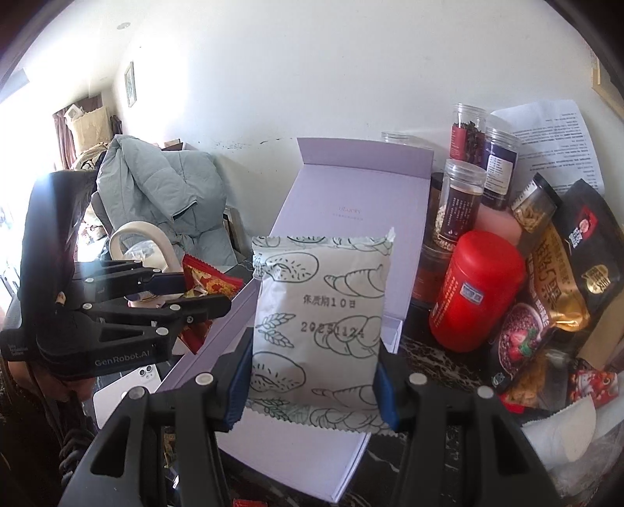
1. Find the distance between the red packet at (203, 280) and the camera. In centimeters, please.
~17.1cm
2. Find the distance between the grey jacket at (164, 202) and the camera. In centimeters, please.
~66.7cm
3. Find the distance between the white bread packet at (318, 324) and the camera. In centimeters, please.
~9.0cm
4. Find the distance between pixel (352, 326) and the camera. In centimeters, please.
~8.9cm
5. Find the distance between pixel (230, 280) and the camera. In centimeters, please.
~18.4cm
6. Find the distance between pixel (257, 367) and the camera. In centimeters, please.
~9.1cm
